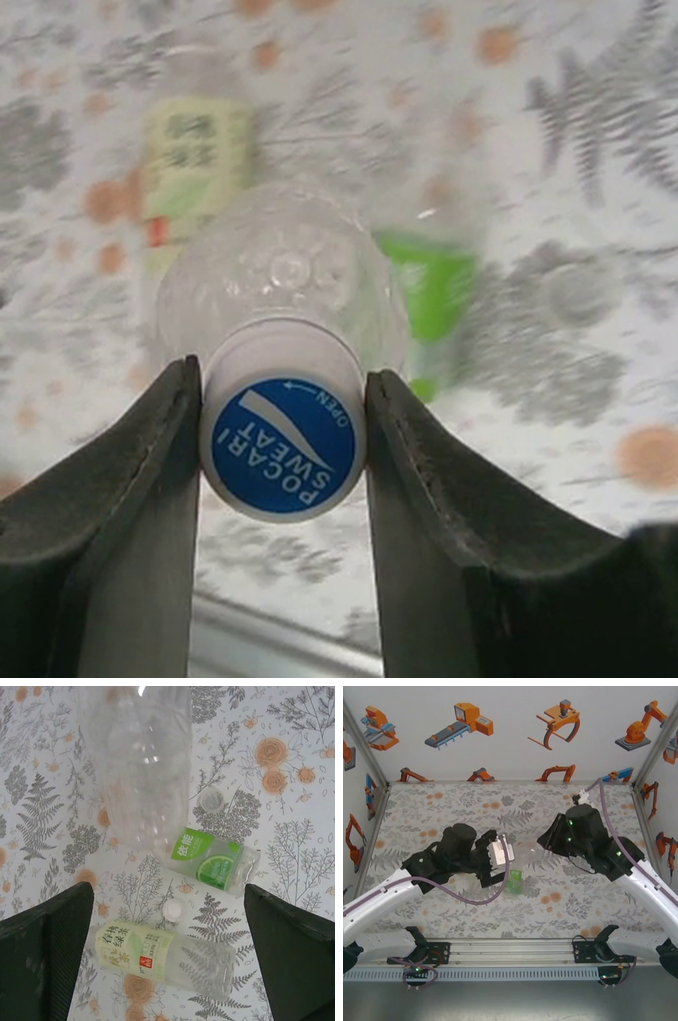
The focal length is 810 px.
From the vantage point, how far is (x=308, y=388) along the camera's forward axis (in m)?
0.13

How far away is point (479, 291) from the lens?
1.373 feet

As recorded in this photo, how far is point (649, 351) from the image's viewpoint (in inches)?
15.08

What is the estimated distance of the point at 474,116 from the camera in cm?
40.9

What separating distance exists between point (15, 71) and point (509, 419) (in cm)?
42.5

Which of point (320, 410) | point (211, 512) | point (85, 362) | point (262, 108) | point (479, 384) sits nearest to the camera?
point (211, 512)

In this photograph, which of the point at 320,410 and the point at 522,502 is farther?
the point at 320,410

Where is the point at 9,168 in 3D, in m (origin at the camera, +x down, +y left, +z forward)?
(-0.126, 0.244, 0.579)

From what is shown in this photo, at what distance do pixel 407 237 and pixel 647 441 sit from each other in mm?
155

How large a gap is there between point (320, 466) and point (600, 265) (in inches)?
12.72

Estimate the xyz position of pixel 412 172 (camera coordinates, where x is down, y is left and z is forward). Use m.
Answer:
(-0.089, -0.039, 0.429)

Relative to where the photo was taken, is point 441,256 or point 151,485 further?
point 441,256

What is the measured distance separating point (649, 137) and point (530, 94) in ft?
0.20

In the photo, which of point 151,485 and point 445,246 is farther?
point 445,246

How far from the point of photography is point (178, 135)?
432mm

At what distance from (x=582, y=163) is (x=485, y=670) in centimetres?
38.4

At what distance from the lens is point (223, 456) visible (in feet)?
0.32

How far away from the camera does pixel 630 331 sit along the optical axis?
386 millimetres

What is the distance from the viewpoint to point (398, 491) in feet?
0.29

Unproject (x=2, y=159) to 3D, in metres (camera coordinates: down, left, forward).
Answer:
(-0.133, 0.250, 0.582)

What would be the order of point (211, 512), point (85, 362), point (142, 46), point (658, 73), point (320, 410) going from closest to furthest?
point (211, 512)
point (320, 410)
point (658, 73)
point (142, 46)
point (85, 362)

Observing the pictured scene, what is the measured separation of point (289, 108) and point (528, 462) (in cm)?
23.4

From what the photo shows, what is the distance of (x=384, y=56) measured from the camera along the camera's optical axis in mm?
429
